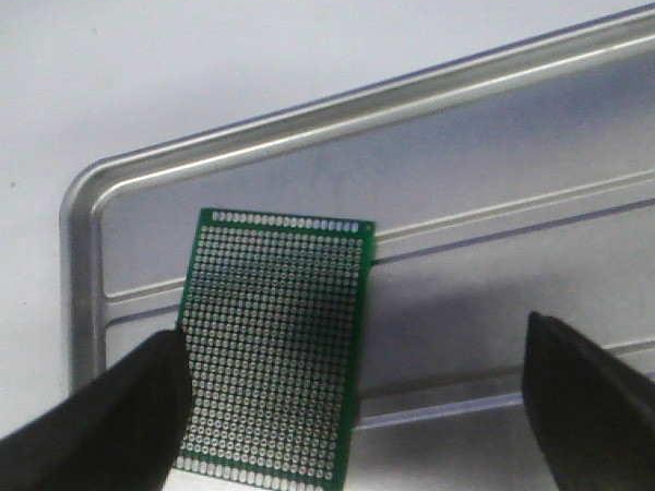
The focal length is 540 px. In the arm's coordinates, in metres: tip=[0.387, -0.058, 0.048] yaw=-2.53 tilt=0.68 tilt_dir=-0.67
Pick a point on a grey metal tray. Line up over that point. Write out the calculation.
Grey metal tray: pixel (525, 174)
Going straight down, the gripper lands at: (393, 367)
Error right in the picture ≈ 0.043 m
Error up in the picture ≈ 0.056 m
Picture right, in the arm's axes = (cos(yaw), sin(yaw)) = (cos(-2.53), sin(-2.53)) = (-0.819, -0.574)
Picture up, in the arm's axes = (-sin(yaw), cos(yaw)) = (0.574, -0.819)
Move = error right × picture right + error up × picture up = 0.043 × (-0.819, -0.574) + 0.056 × (0.574, -0.819) = (-0.003, -0.071) m
Target = tip + move = (0.387, -0.058) + (-0.003, -0.071) = (0.384, -0.129) m
Distance to move = √((-0.003)² + (-0.071)²) = 0.071 m
Lined up before moving (within 0.02 m)? 0.071 ≥ 0.02, so no
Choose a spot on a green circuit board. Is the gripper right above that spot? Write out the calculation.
Green circuit board: pixel (273, 306)
Going straight down, the gripper lands at: (393, 367)
Error right in the picture ≈ -0.037 m
Error up in the picture ≈ 0.019 m
Picture right, in the arm's axes = (cos(yaw), sin(yaw)) = (cos(-2.53), sin(-2.53)) = (-0.819, -0.574)
Picture up, in the arm's axes = (-sin(yaw), cos(yaw)) = (0.574, -0.819)
Move = error right × picture right + error up × picture up = -0.037 × (-0.819, -0.574) + 0.019 × (0.574, -0.819) = (0.041, 0.006) m
Target = tip + move = (0.387, -0.058) + (0.041, 0.006) = (0.428, -0.052) m
Distance to move = √(0.041² + 0.006²) = 0.041 m
Lined up (within 0.02 m)? 0.041 ≥ 0.02, so no
